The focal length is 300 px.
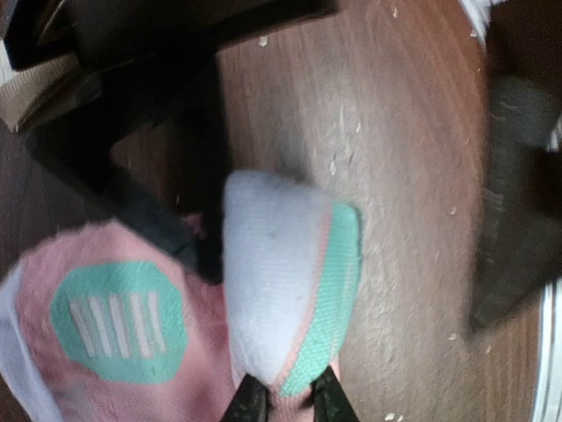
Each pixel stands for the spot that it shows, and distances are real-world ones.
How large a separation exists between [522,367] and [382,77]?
202 mm

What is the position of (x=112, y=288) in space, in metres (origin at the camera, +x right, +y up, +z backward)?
(-0.061, -0.024, -0.088)

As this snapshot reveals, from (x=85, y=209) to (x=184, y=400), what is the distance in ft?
0.28

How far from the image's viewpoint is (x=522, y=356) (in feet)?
0.45

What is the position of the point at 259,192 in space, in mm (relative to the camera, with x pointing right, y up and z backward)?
(-6, 6, -65)

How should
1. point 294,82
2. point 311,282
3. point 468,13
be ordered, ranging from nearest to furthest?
point 311,282 < point 294,82 < point 468,13

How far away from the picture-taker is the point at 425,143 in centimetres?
13.3

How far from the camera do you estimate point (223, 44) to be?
0.07 metres

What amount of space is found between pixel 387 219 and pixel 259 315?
0.08 metres

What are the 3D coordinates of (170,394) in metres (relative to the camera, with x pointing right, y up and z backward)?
(-0.044, -0.065, -0.091)

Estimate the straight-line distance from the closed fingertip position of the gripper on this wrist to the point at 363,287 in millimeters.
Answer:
49

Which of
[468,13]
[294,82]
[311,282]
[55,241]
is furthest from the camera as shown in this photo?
[468,13]

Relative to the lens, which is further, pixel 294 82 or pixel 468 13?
pixel 468 13

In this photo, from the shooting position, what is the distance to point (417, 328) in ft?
0.41

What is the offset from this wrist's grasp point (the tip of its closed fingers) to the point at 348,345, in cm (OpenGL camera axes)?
(2.5, -0.2, -2.6)

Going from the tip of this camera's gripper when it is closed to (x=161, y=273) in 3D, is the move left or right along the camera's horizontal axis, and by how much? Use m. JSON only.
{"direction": "left", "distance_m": 0.046}

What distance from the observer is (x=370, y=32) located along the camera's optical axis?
134mm

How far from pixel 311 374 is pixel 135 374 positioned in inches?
2.59

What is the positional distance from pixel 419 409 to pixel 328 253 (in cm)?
12.3

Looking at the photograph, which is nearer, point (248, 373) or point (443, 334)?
point (248, 373)

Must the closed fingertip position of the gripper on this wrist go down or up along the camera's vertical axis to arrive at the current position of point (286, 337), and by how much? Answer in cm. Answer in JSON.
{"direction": "up", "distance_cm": 2.5}

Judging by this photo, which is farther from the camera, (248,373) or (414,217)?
(414,217)

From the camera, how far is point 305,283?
0.06 m

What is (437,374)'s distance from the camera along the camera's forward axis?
126mm

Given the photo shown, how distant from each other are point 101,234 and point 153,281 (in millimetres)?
28

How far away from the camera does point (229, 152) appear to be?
0.12m

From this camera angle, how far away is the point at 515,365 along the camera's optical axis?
0.448 ft
